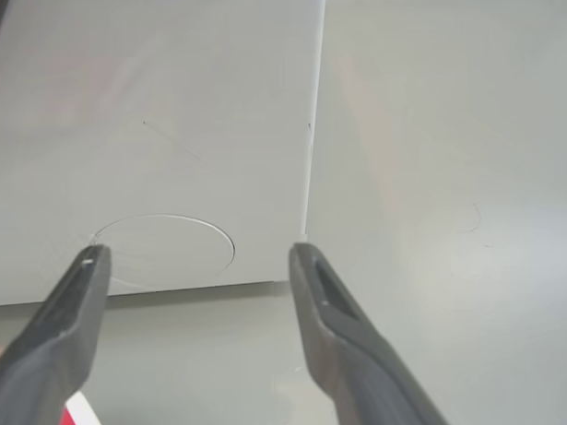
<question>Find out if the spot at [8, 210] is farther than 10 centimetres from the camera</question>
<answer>Yep.</answer>
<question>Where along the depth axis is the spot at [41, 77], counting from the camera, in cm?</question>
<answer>23.1 centimetres from the camera.</answer>
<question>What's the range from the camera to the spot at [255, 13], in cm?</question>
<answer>About 23.3 centimetres.</answer>
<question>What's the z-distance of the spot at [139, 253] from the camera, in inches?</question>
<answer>Looks like 14.3 inches.</answer>
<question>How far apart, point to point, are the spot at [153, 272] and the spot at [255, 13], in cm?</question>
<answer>They're about 23.8 centimetres apart.</answer>
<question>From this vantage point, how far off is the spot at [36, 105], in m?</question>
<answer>Somewhere near 0.243 metres.</answer>
